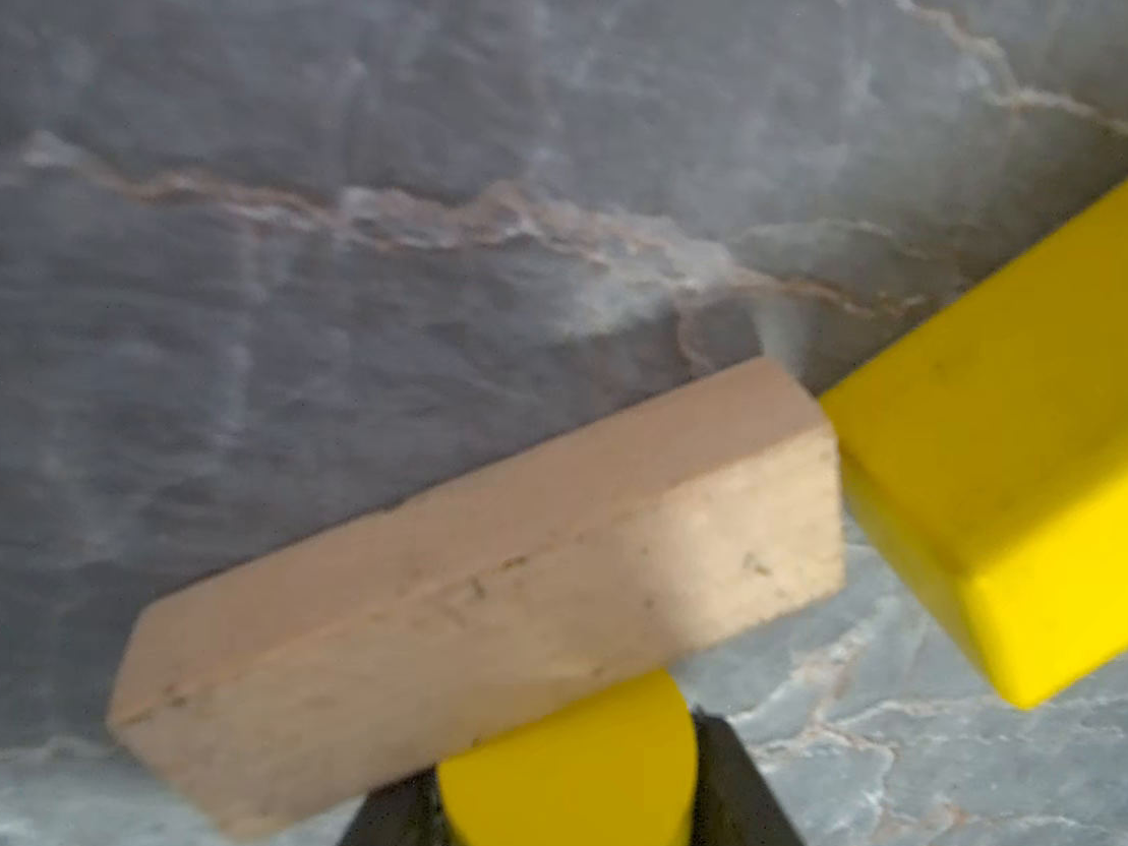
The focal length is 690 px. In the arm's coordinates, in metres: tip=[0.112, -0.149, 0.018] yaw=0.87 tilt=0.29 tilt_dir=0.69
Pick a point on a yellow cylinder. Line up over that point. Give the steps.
Yellow cylinder: at (570, 802)
Where the gripper would land: (555, 760)
Error right in the image ~ -0.003 m
Error up in the image ~ 0.017 m (as if seen from straight overhead; perspective puts the point's pixel below the landing spot)
Image right, in the arm's axes = (cos(yaw), sin(yaw)) = (cos(0.87), sin(0.87)) = (0.645, 0.764)
Image up, in the arm's axes = (-sin(yaw), cos(yaw)) = (-0.764, 0.645)
Move = error right * image right + error up * image up = -0.003 * (0.645, 0.764) + 0.017 * (-0.764, 0.645) = (-0.015, 0.009) m
Target = tip + move = (0.112, -0.149) + (-0.015, 0.009) = (0.097, -0.140) m
Length of the move = sqrt((-0.015)**2 + 0.009**2) = 0.017 m
Lined up to begin with (within 0.02 m)? 0.017 < 0.02, so yes
